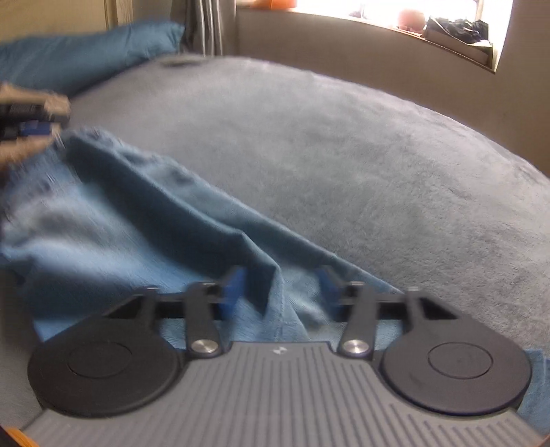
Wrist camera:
Query: Is the surface at 301,114 in front of the surface at 224,83, as seen from the camera?
Result: yep
Query: Tell me: the surface at 230,113 or the surface at 188,274, which is nearer the camera?
Result: the surface at 188,274
Query: How far away from the viewer does the surface at 398,288 sit in inches?
Result: approx. 7.1 inches
Query: Please tell me whether the surface at 218,49 or the surface at 273,105 is farther from the camera.
Result: the surface at 218,49
